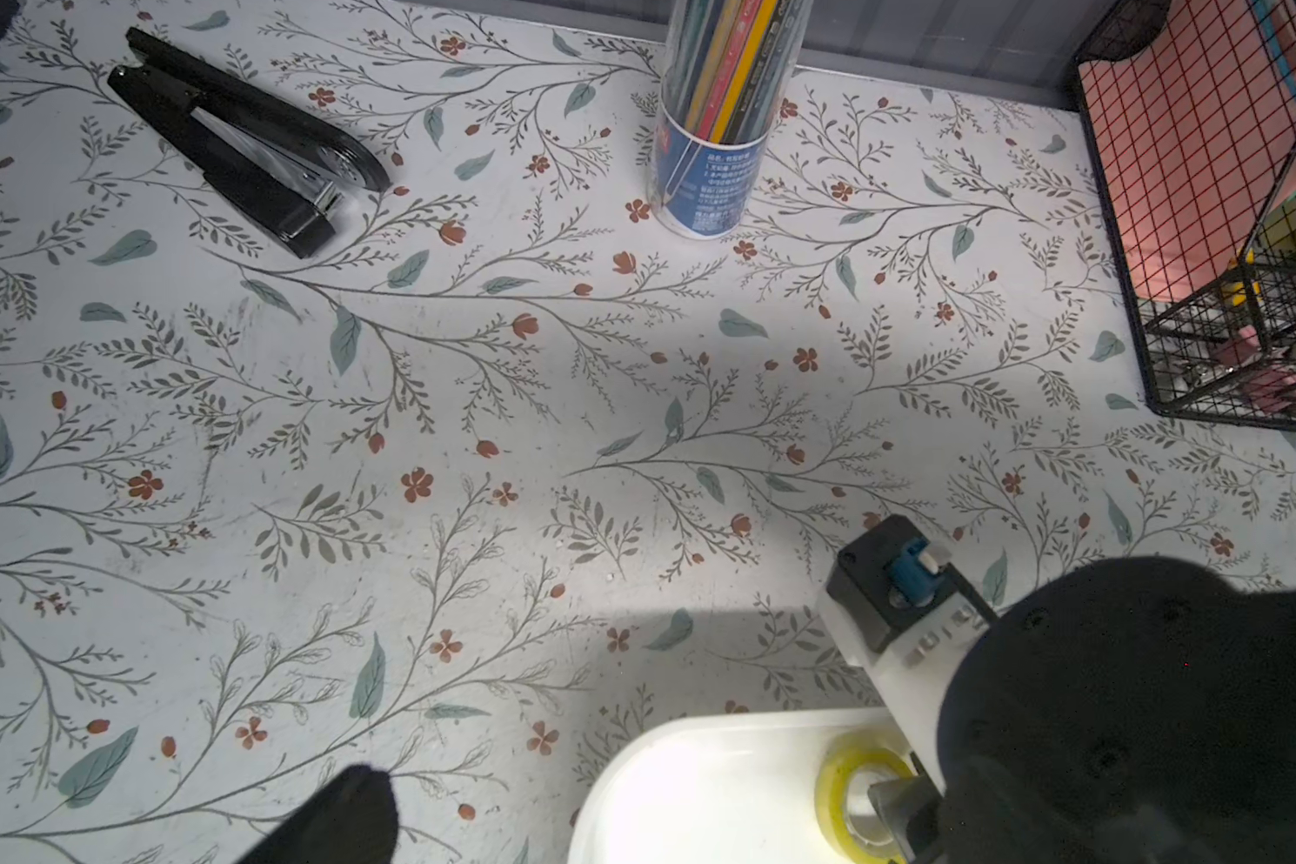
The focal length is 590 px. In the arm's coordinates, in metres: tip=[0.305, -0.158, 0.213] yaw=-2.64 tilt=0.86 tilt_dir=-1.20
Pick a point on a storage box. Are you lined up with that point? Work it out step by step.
Storage box: at (696, 852)
Going straight down, the gripper lands at: (602, 738)
Error right in the image ≈ 0.044 m
Error up in the image ≈ -0.045 m
Image right, in the arm's axes = (cos(yaw), sin(yaw)) = (cos(-2.64), sin(-2.64)) = (-0.877, -0.481)
Image up, in the arm's axes = (-sin(yaw), cos(yaw)) = (0.481, -0.877)
Move = error right × image right + error up × image up = 0.044 × (-0.877, -0.481) + (-0.045) × (0.481, -0.877) = (-0.060, 0.018) m
Target = tip + move = (0.305, -0.158) + (-0.060, 0.018) = (0.245, -0.140) m
Distance to move = √((-0.060)² + 0.018²) = 0.063 m
Lined up (within 0.02 m)? 0.063 ≥ 0.02, so no
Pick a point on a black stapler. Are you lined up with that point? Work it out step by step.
Black stapler: at (243, 147)
Going straight down, the gripper lands at: (602, 738)
Error right in the image ≈ -0.215 m
Error up in the image ≈ 0.291 m
Image right, in the arm's axes = (cos(yaw), sin(yaw)) = (cos(-2.64), sin(-2.64)) = (-0.877, -0.481)
Image up, in the arm's axes = (-sin(yaw), cos(yaw)) = (0.481, -0.877)
Move = error right × image right + error up × image up = -0.215 × (-0.877, -0.481) + 0.291 × (0.481, -0.877) = (0.329, -0.152) m
Target = tip + move = (0.305, -0.158) + (0.329, -0.152) = (0.634, -0.310) m
Distance to move = √(0.329² + (-0.152)²) = 0.362 m
Lined up (within 0.02 m)? 0.362 ≥ 0.02, so no
